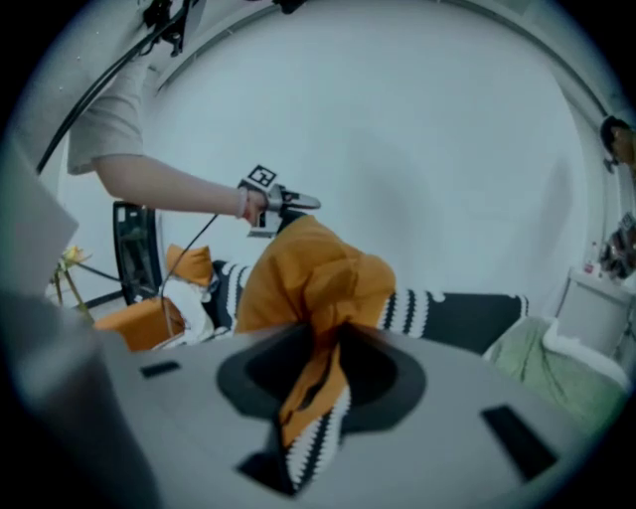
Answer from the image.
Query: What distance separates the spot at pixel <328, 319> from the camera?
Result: about 0.097 meters
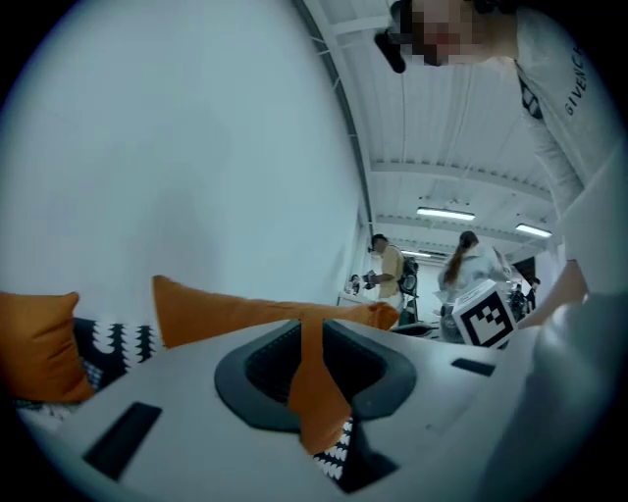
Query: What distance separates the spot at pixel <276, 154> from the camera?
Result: about 0.607 meters
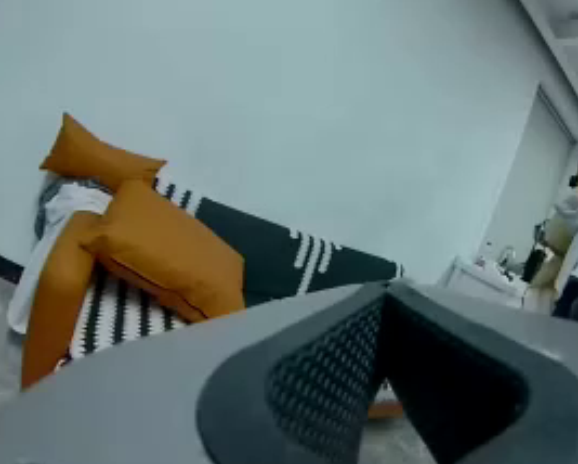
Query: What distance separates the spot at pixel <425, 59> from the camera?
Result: about 1.468 meters
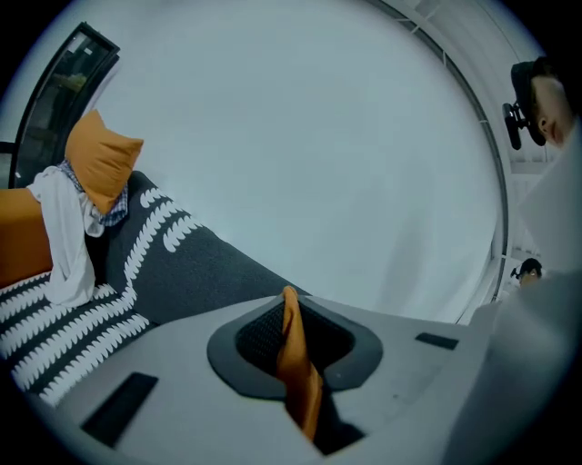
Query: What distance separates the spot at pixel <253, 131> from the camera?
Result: about 0.313 meters
